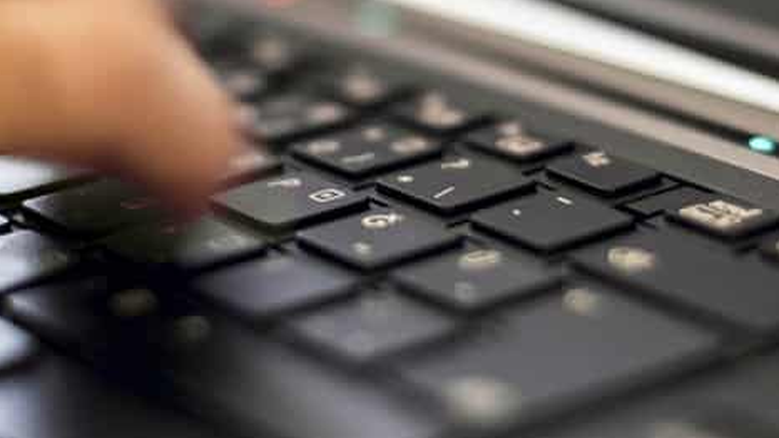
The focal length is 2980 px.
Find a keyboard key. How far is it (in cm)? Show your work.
Position in the image: (559, 356)
Edge pixels: (410, 380), (711, 336)
Size in pixels = sqrt((711 - 410)^2 + (380 - 336)^2) = 304 px
Actual size: about 3.5 cm
Depth = focal length * actual size / size in pixels = 2980 * 3.5 / 304 = 34.3 cm
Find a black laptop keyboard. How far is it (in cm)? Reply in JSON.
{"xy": [402, 341], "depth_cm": 34.6}
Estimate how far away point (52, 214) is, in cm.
39.6
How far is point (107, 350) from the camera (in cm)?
35.1
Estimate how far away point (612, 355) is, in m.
0.34
